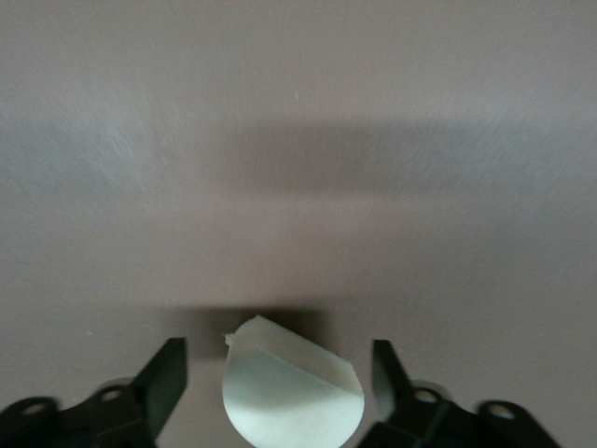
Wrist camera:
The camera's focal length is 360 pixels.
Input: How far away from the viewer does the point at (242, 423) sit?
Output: Looks like 15.0 cm.
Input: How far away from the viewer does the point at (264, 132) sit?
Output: Looks like 15.8 cm.
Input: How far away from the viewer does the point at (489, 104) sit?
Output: Looks like 16.3 cm.
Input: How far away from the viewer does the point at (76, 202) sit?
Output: Looks like 15.7 cm.
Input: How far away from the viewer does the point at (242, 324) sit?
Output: Looks like 17.5 cm.
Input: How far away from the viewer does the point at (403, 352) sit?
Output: Looks like 18.7 cm.
